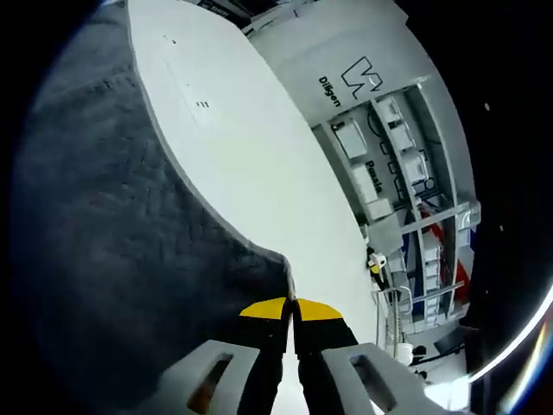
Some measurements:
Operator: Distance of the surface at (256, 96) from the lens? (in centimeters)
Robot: 38.0 centimeters
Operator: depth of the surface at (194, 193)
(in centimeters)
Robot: 17.0 centimeters
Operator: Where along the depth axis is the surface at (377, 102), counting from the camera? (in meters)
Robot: 1.467 meters
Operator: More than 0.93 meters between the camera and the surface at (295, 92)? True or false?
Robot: true
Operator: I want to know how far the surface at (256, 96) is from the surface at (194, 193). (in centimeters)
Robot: 34.7 centimeters
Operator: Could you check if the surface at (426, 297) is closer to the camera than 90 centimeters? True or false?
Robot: false
